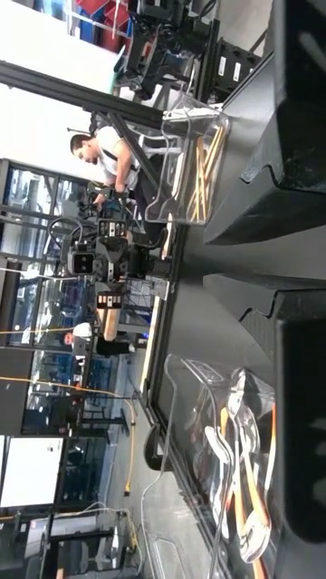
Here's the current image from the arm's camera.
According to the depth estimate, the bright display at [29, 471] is 13.1 feet from the camera.
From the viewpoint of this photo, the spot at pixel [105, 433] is 14.9 feet away.
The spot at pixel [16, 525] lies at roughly 11.0 feet from the camera.
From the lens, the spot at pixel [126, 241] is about 1.9 feet away.
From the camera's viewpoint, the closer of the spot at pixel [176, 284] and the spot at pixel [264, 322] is the spot at pixel [264, 322].
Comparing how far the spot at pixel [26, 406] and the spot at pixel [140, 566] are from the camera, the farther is the spot at pixel [26, 406].
